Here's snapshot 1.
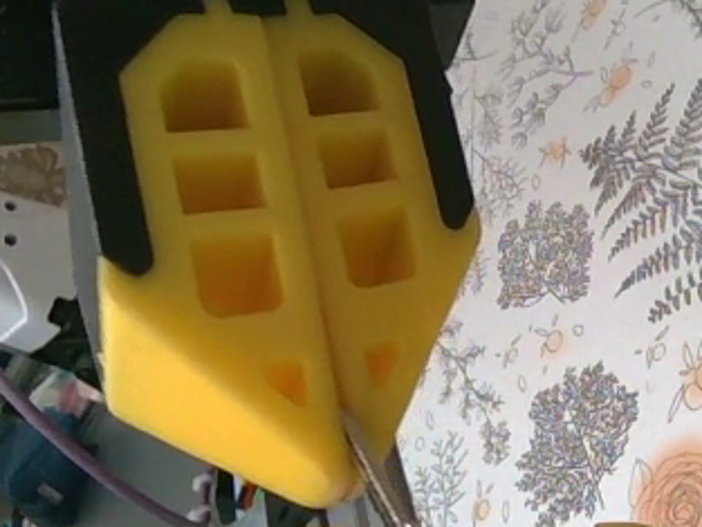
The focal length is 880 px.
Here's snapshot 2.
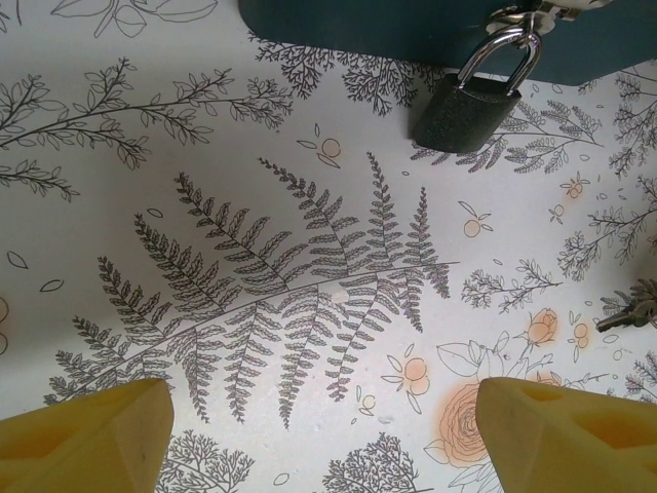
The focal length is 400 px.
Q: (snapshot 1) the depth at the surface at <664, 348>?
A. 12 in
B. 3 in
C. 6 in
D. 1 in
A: A
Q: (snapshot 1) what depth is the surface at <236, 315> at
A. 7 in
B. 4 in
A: B
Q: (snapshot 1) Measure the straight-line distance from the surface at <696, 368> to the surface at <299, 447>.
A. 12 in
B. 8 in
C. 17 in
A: B
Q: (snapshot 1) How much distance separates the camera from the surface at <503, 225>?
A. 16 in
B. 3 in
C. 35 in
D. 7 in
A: A
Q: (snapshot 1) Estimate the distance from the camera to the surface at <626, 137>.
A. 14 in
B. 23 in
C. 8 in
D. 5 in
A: A
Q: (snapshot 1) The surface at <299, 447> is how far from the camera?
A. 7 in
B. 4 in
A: B
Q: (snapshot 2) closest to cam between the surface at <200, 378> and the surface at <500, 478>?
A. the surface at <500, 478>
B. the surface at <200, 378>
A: A
